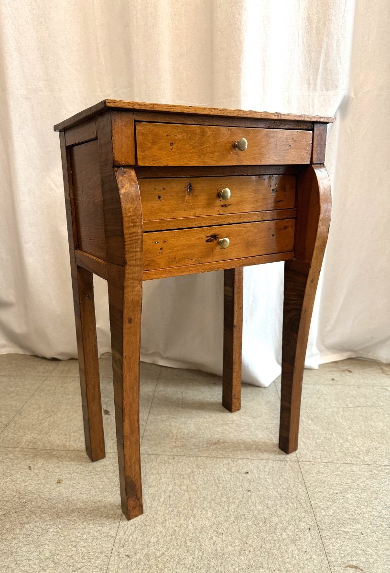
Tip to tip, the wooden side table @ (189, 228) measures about 0.721 meters.
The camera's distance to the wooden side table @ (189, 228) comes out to 0.986 meters.
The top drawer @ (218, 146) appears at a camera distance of 0.962 meters.
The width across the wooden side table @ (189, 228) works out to 0.454 meters.
